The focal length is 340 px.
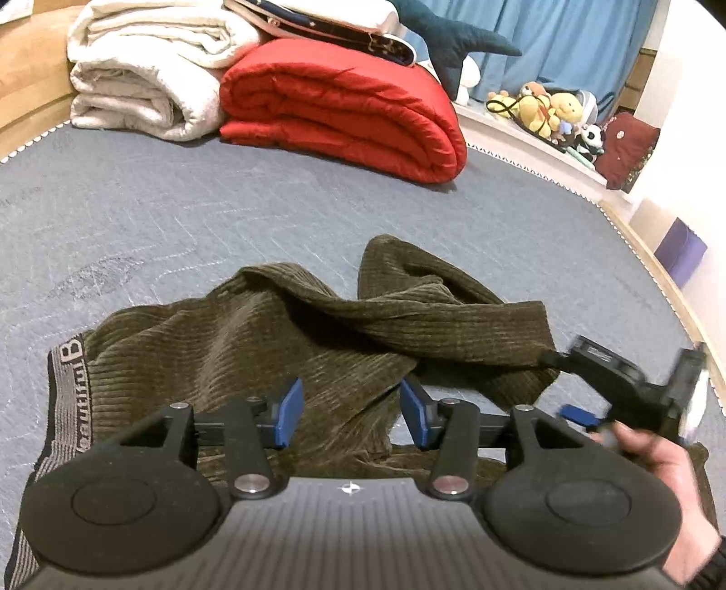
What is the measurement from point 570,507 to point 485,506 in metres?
0.018

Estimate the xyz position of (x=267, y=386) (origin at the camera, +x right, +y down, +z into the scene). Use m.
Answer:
(-0.074, 0.074, 0.281)

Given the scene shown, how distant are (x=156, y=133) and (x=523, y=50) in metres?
1.843

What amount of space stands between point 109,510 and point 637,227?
6.186 feet

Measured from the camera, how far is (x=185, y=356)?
281mm

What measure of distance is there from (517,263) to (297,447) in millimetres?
540

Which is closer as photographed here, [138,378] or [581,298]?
[138,378]

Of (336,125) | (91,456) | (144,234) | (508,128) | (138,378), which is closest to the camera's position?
(91,456)

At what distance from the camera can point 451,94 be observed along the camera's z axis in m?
0.750

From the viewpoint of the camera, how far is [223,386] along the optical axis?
272 millimetres

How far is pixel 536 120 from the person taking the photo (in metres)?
1.158

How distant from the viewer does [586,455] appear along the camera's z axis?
0.198 feet

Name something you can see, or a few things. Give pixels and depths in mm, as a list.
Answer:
- grey-blue mattress (182, 217): 472 mm
- folded red quilt (345, 105): 615 mm
- dark blue shark plush (449, 41): 633 mm

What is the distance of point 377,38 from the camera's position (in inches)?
24.07

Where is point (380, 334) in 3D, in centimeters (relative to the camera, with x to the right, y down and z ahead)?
(2.5, 2.9, 30.0)

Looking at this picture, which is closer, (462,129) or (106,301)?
(106,301)

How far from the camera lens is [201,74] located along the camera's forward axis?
0.594 meters

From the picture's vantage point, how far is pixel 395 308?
0.979 ft
